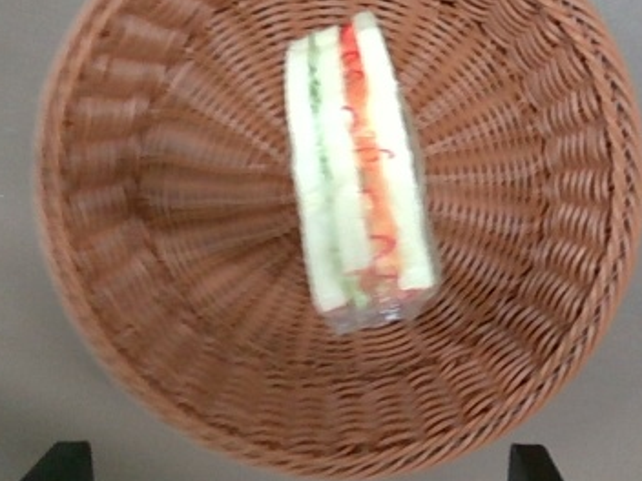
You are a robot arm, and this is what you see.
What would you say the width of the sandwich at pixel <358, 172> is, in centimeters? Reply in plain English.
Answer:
The real width of the sandwich at pixel <358, 172> is roughly 5.1 cm.
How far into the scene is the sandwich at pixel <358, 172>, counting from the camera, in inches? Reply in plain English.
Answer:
The range from the camera to the sandwich at pixel <358, 172> is 11.1 in.
